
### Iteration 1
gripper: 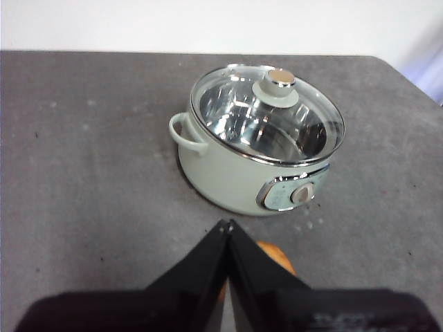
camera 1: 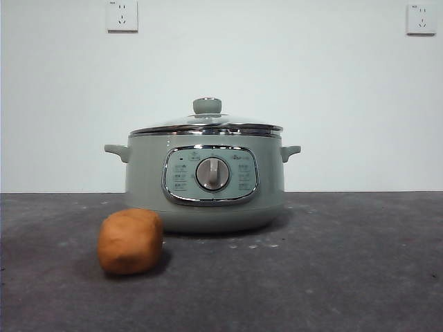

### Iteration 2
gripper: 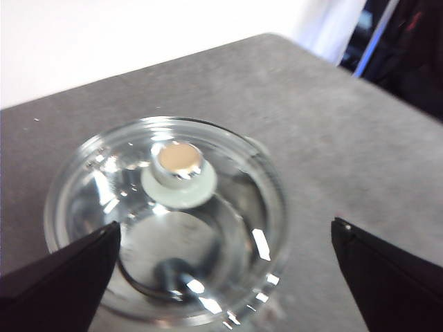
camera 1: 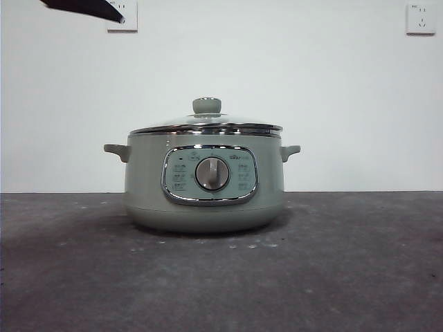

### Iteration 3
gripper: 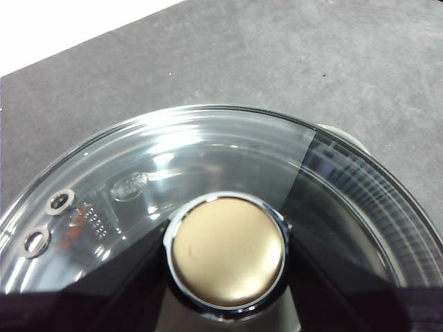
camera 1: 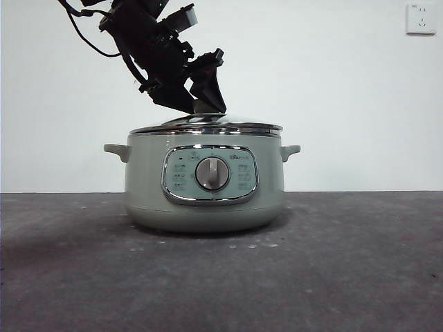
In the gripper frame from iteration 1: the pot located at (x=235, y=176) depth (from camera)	17 inches.
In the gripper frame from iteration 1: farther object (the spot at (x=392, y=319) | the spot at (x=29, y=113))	The spot at (x=29, y=113).
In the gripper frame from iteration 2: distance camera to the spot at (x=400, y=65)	55 inches.
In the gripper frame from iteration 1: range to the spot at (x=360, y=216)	22 inches.
